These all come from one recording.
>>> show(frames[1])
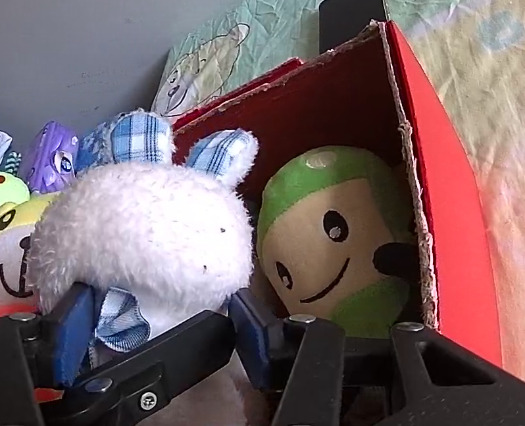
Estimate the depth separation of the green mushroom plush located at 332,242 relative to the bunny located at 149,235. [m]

around 0.069 meters

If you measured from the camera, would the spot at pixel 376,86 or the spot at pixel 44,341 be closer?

the spot at pixel 44,341

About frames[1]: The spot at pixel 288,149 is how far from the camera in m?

around 0.278 meters

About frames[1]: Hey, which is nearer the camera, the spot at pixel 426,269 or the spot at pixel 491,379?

the spot at pixel 491,379

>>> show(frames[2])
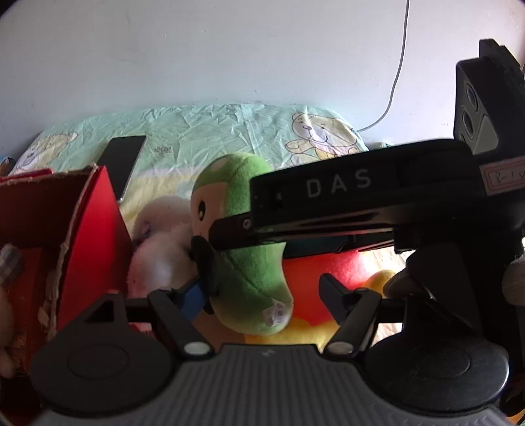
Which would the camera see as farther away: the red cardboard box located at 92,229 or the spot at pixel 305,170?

the red cardboard box located at 92,229

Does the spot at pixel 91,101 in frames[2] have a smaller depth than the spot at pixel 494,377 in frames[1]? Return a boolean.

false

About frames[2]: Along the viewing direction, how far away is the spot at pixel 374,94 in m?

around 0.561 meters

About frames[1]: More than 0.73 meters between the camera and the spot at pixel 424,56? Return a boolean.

false

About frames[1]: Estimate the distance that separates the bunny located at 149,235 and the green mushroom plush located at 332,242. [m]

around 0.090 meters

